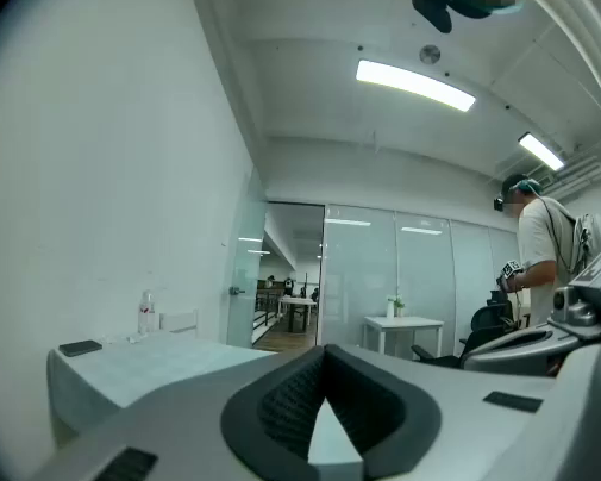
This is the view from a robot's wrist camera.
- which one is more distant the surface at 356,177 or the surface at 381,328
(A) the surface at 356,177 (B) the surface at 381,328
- (A)
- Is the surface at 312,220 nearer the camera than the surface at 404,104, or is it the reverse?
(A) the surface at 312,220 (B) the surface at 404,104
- (B)
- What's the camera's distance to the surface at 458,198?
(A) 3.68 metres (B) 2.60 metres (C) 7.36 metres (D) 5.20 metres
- (B)
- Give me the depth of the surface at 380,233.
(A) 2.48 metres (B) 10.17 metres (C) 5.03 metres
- (A)
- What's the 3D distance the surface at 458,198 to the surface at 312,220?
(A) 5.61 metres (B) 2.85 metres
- (B)
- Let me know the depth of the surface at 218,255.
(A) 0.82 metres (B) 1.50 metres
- (B)
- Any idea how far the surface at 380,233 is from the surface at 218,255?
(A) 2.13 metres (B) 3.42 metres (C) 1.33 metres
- (A)
